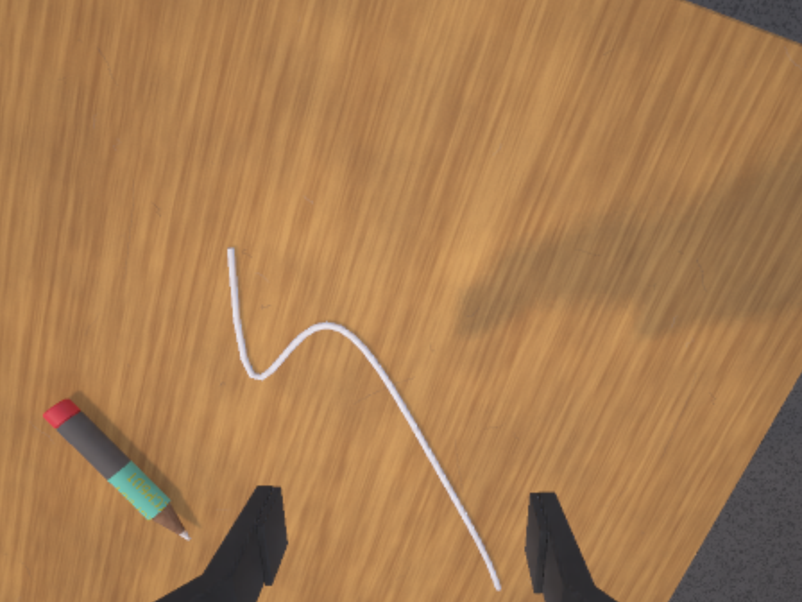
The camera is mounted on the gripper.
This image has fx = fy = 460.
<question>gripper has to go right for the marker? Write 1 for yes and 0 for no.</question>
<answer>0</answer>
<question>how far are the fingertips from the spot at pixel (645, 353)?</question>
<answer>~0.154 m</answer>
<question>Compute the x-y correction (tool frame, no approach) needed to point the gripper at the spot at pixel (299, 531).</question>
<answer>left 0.068 m, down 0.103 m</answer>
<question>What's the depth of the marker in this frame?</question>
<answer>~0.244 m</answer>
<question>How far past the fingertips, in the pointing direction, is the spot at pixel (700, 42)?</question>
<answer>~0.116 m</answer>
